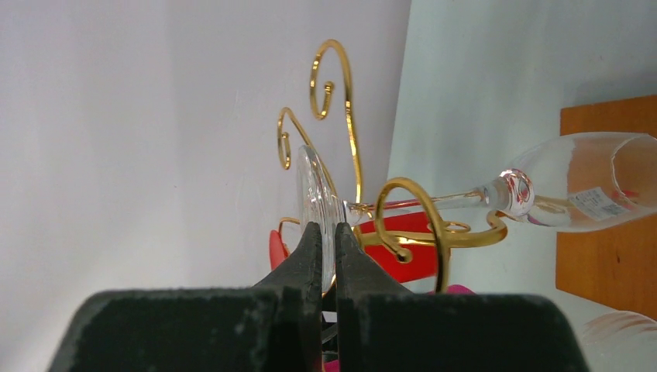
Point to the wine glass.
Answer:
[581,190]

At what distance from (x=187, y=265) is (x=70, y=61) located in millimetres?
422

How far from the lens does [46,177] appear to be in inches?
22.10

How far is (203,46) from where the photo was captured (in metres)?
0.583

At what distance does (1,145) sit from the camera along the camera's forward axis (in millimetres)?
527

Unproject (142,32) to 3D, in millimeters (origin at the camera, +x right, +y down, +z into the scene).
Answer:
(-311, -254, 543)

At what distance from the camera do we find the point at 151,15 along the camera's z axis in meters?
0.540

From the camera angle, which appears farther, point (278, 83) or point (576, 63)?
point (278, 83)

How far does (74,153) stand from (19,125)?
0.081 meters

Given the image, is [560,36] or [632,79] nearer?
[632,79]

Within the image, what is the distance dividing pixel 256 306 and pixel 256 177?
68.2cm

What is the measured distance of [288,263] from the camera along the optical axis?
3.68 inches

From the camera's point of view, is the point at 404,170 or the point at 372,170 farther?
the point at 372,170

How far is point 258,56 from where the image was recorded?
0.621m

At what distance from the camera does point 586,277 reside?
362mm

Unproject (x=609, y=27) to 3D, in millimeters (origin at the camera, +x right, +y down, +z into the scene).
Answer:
(293, -168, 348)

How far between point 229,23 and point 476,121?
451 mm

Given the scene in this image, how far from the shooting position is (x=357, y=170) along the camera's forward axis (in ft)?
2.497
